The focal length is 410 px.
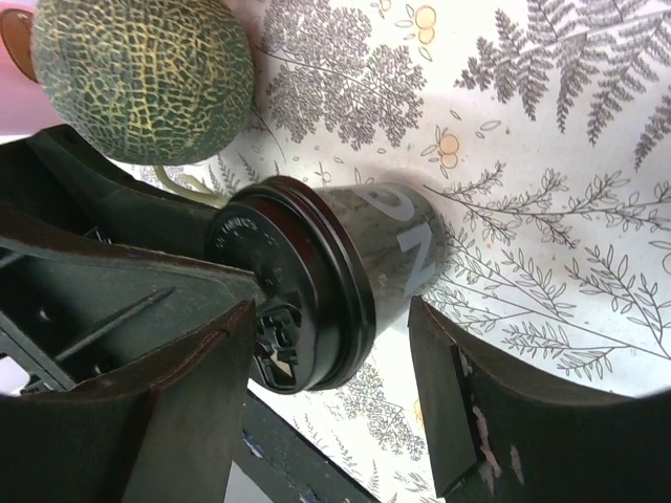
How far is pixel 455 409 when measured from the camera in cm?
9.1

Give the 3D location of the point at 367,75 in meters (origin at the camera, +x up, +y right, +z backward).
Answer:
(0.098, 0.017, -0.222)

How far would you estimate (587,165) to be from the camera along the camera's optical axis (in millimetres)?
165

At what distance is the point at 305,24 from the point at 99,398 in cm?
24.1

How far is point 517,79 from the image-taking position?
0.568 ft

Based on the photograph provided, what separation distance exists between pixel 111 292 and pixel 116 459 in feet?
0.378

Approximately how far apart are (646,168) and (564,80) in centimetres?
4.6

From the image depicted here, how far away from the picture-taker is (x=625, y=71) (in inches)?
5.86

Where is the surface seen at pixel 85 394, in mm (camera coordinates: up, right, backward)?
(-22, -41, -66)

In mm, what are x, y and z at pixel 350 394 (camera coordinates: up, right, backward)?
(-102, 11, -304)

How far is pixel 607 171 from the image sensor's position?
16.0 cm

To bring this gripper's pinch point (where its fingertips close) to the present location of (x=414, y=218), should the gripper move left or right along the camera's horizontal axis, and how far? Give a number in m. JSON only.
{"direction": "right", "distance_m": 0.038}

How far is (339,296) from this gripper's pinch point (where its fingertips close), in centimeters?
1.1

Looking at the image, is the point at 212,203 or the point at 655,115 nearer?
the point at 655,115

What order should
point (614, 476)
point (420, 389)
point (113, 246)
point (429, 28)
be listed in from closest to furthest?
point (614, 476)
point (420, 389)
point (113, 246)
point (429, 28)

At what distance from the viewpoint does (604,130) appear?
157 millimetres

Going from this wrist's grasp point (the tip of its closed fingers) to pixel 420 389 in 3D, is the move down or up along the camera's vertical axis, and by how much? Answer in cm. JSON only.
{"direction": "down", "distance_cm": 2.3}

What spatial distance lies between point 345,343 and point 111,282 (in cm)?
9.2

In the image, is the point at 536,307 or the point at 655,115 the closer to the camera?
the point at 655,115

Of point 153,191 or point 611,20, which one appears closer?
point 611,20

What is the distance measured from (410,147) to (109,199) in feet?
0.500

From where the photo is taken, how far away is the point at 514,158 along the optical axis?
0.183 m

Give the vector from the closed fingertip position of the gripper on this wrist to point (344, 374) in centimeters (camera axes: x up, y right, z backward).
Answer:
(-2.5, 0.5, -0.3)

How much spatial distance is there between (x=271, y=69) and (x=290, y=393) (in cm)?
21.0

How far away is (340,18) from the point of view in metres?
0.224

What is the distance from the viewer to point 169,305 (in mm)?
161

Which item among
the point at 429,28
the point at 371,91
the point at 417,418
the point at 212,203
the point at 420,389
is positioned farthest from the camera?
the point at 212,203
